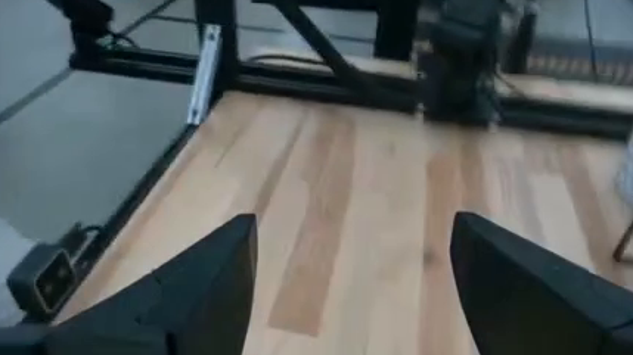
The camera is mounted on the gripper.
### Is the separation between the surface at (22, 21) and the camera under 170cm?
No

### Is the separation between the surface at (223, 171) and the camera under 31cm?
No

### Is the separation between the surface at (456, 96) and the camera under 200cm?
Yes

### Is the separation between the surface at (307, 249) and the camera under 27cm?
No

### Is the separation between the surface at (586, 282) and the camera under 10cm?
Yes

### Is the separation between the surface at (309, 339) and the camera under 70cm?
Yes

